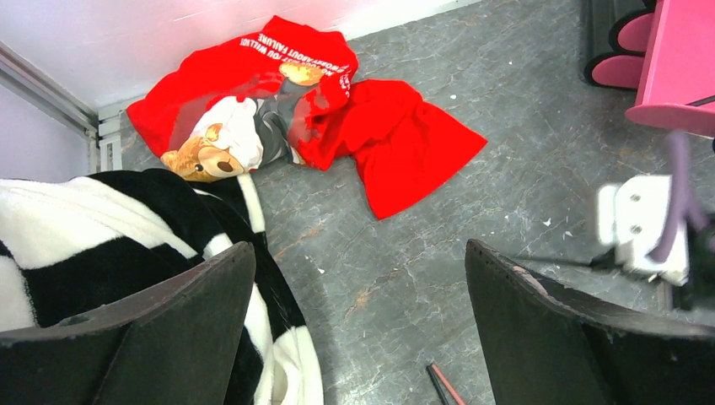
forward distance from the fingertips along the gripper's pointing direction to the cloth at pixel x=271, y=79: 32.3 cm.
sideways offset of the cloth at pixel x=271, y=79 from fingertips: Left: 10.8 cm.
